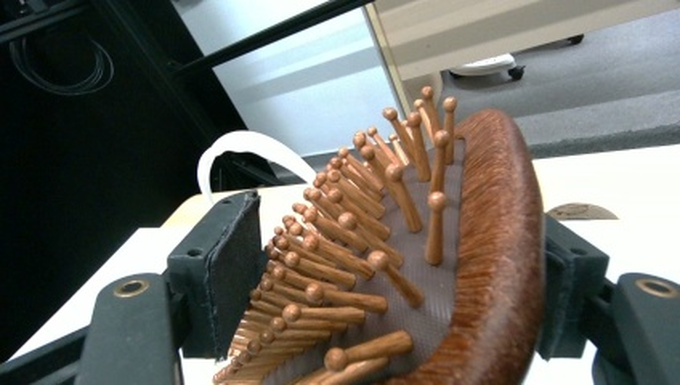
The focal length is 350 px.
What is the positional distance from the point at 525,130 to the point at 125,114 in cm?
149.0

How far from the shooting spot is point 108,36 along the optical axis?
1.220 meters

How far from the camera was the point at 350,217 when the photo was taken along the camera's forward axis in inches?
3.26

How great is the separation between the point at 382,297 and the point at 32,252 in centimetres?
140.2

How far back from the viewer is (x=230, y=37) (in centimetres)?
139.5

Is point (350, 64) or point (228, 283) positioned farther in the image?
point (350, 64)

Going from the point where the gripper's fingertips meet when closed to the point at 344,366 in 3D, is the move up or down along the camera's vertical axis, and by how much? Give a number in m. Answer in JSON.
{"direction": "down", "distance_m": 0.026}

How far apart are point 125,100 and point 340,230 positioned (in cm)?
149.0

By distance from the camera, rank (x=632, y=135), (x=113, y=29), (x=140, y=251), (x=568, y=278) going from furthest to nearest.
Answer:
(x=113, y=29), (x=632, y=135), (x=140, y=251), (x=568, y=278)

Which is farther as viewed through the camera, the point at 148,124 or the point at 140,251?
the point at 148,124

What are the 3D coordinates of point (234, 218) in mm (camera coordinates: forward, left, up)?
(92, 28, -7)

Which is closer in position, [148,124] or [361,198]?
[361,198]

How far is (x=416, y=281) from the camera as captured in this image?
73mm

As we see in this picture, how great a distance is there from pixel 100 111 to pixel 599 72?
6.213 feet

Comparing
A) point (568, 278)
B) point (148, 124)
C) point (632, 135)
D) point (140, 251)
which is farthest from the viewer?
point (148, 124)

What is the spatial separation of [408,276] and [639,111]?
4.786 ft

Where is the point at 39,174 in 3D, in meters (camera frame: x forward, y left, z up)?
(1.102, 0.955, 0.059)

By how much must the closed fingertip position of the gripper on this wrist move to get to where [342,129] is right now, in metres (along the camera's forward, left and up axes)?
(1.412, -0.006, 0.283)

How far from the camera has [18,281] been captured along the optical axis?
41.19 inches

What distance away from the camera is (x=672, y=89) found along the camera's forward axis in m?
1.148

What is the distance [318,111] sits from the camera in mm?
1501

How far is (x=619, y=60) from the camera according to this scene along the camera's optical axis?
1370mm

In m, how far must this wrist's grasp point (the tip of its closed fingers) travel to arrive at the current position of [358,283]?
0.035

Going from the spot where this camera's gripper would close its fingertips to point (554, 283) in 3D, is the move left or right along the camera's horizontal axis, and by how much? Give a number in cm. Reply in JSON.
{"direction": "right", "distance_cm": 3.9}

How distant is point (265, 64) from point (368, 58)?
44.5cm

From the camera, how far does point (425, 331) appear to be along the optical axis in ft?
0.216

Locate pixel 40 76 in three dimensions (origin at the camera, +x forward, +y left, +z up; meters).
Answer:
(1.114, 0.960, 0.374)
